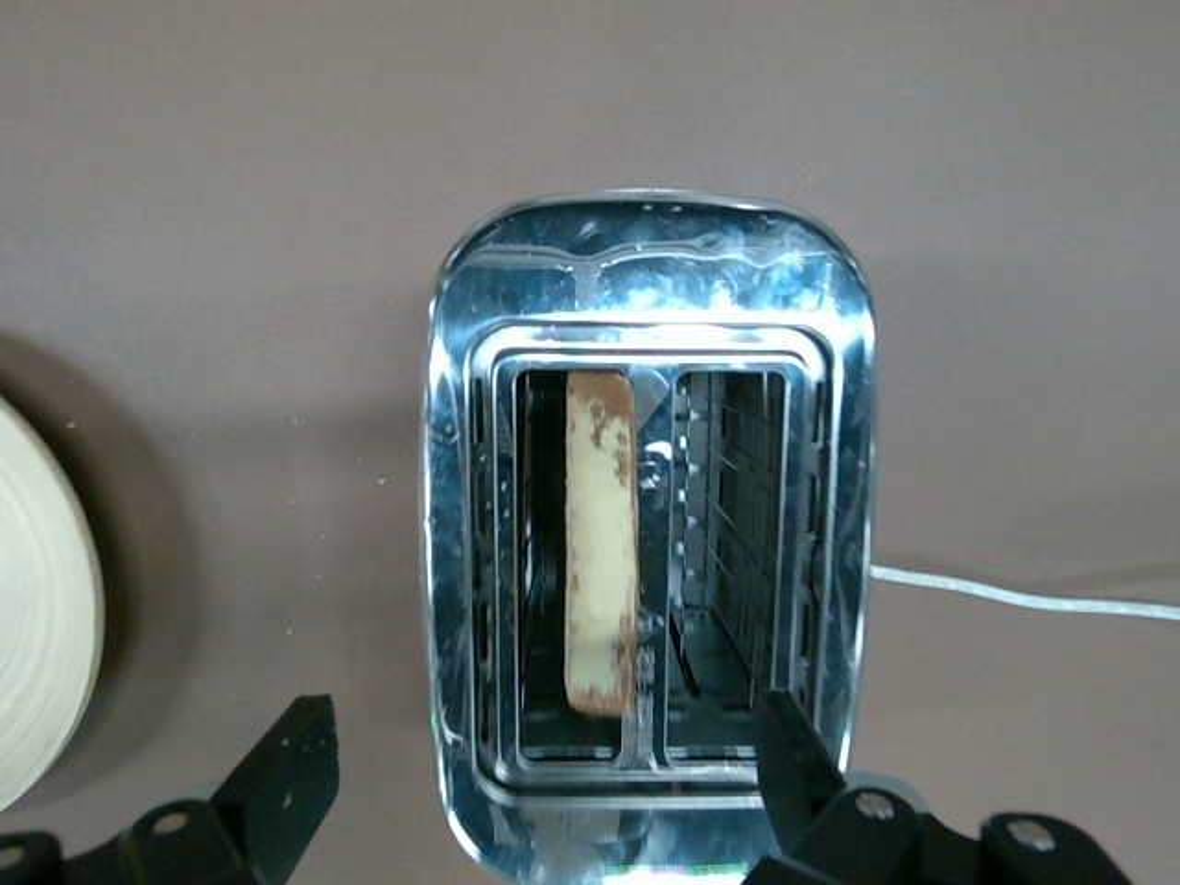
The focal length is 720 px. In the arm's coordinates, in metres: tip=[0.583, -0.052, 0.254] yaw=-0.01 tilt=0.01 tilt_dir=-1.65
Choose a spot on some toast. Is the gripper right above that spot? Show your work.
Toast: pixel (601, 546)
Where the gripper would land: (558, 602)
Error right in the image ≈ 0.014 m
Error up in the image ≈ 0.024 m
Image right, in the arm's axes = (cos(yaw), sin(yaw)) = (cos(-0.01), sin(-0.01)) = (1.000, -0.010)
Image up, in the arm's axes = (-sin(yaw), cos(yaw)) = (0.010, 1.000)
Move = error right * image right + error up * image up = 0.014 * (1.000, -0.010) + 0.024 * (0.010, 1.000) = (0.014, 0.024) m
Target = tip + move = (0.583, -0.052) + (0.014, 0.024) = (0.597, -0.028) m
Distance to move = sqrt(0.014^2 + 0.024^2) = 0.028 m
Lined up (within 0.02 m)? 0.028 >= 0.02, so no
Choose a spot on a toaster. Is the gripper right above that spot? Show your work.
Toaster: pixel (476, 369)
Where the gripper would land: (558, 602)
Error right in the image ≈ -0.026 m
Error up in the image ≈ 0.075 m
Image right, in the arm's axes = (cos(yaw), sin(yaw)) = (cos(-0.01), sin(-0.01)) = (1.000, -0.010)
Image up, in the arm's axes = (-sin(yaw), cos(yaw)) = (0.010, 1.000)
Move = error right * image right + error up * image up = -0.026 * (1.000, -0.010) + 0.075 * (0.010, 1.000) = (-0.025, 0.075) m
Target = tip + move = (0.583, -0.052) + (-0.025, 0.075) = (0.558, 0.023) m
Distance to move = sqrt((-0.025)^2 + 0.075^2) = 0.079 m
Lined up (within 0.02 m)? 0.079 >= 0.02, so no
